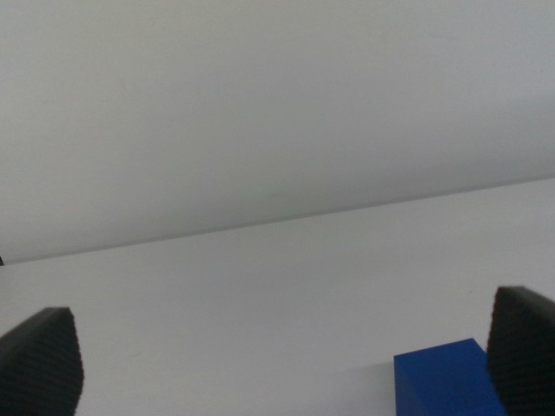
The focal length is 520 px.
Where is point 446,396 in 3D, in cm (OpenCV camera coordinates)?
(8.7, 9.7, 27.0)

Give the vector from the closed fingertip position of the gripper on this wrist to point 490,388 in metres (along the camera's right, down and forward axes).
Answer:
(0.108, 0.064, 0.154)

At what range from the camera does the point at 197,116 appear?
22.60 inches

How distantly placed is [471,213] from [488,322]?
0.186 m

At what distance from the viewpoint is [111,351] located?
422mm

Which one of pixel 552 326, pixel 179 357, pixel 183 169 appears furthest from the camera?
pixel 183 169

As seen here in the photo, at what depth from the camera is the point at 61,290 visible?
51.7cm

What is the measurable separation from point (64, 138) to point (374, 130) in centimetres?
34.7

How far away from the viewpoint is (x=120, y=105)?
1.824 feet

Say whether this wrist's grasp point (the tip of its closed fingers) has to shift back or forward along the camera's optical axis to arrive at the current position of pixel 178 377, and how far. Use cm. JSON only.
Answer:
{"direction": "forward", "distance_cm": 26.9}

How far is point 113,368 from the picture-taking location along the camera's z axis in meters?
0.405

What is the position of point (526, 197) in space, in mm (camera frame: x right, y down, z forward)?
(272, -12, 580)

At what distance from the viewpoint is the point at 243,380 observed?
0.376 metres

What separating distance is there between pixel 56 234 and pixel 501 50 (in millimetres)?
550

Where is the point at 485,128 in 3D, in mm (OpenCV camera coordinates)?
(249, -95, 637)

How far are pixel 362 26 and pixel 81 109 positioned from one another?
0.310 m

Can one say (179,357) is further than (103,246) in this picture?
No

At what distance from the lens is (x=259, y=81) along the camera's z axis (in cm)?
56.9

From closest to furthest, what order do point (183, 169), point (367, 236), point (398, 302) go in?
point (398, 302) → point (367, 236) → point (183, 169)

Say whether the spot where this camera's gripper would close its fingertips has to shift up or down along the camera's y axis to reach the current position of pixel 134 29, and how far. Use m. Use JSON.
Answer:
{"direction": "up", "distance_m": 0.209}

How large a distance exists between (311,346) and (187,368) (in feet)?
0.313

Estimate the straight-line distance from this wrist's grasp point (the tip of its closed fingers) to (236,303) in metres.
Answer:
0.350

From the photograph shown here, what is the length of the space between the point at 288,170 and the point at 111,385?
1.055ft

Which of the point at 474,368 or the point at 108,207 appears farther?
the point at 108,207

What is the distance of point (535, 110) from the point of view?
0.638 metres

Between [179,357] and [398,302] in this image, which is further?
[398,302]

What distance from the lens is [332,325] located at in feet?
1.382
